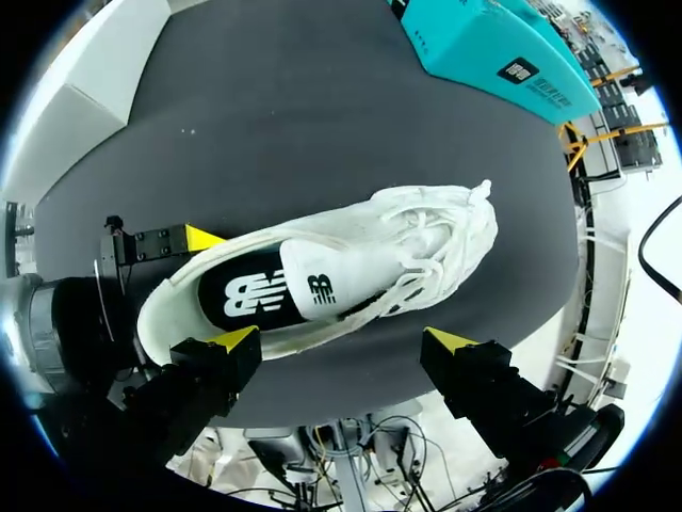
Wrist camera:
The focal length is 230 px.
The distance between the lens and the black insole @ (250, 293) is 6.1 inches.
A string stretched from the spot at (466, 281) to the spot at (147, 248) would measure 12.1 inches.
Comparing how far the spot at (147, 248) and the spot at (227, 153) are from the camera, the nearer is the spot at (147, 248).
